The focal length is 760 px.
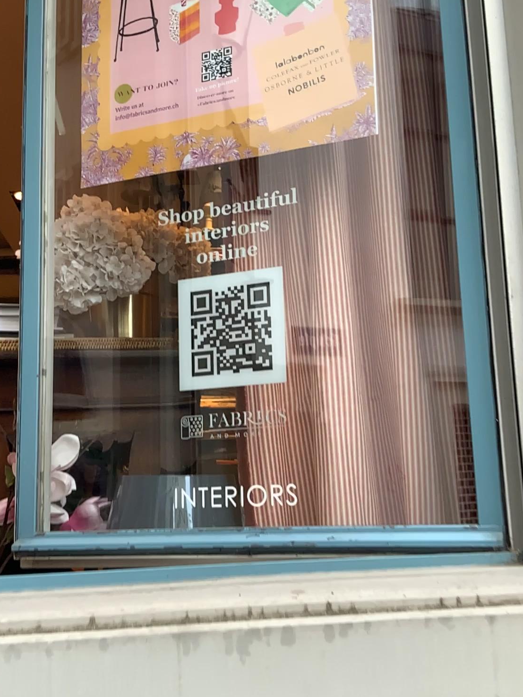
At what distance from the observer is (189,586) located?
3.06 ft

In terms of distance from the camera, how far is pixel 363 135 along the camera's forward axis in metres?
1.45

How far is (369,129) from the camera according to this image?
1452 mm

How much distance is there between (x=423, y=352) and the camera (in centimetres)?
144

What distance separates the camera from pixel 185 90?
1.47 meters

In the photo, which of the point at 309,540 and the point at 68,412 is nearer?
the point at 309,540

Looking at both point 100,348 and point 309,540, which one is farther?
point 100,348

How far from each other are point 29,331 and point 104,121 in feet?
1.56

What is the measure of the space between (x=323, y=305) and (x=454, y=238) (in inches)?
11.4

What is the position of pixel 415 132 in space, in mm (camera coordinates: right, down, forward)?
(319, -446, 1564)

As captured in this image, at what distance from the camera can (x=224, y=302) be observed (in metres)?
1.37

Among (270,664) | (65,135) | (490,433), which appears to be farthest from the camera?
(65,135)

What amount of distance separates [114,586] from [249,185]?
86cm

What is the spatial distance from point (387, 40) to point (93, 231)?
0.74 m

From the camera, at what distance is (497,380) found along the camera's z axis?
3.66ft

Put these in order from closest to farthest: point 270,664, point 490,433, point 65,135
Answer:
point 270,664 → point 490,433 → point 65,135

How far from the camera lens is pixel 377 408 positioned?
4.65 ft

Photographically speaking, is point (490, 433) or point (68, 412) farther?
point (68, 412)

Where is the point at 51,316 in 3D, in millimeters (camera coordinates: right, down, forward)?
(-461, -69, 1665)

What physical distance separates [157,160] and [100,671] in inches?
37.7

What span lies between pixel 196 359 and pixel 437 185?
0.63 metres

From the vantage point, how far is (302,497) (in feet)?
4.62

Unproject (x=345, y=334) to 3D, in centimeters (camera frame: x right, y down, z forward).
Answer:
(15, -3, 139)
